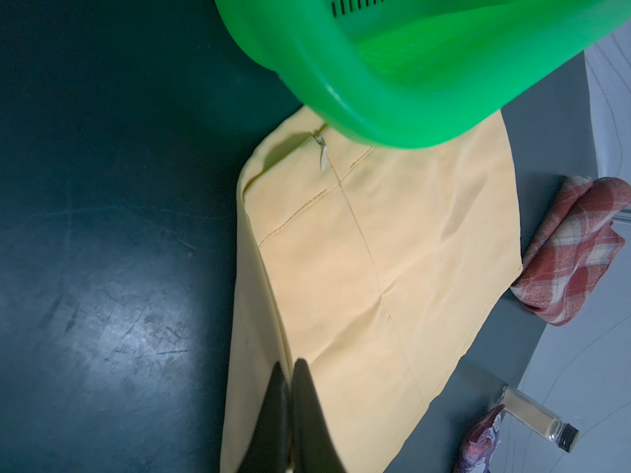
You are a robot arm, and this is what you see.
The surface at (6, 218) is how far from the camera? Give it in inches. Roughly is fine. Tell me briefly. The camera is separated from the surface at (6, 218) by 4 inches.
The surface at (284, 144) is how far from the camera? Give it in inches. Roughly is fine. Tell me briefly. The camera is separated from the surface at (284, 144) by 6 inches.
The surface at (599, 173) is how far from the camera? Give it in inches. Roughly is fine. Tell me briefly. The camera is separated from the surface at (599, 173) by 23 inches.
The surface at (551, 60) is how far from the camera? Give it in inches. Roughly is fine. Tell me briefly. The camera is separated from the surface at (551, 60) by 5 inches.
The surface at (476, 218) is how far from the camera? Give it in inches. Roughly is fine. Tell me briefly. The camera is separated from the surface at (476, 218) by 13 inches.
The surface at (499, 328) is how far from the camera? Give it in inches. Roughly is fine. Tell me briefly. The camera is separated from the surface at (499, 328) by 19 inches.
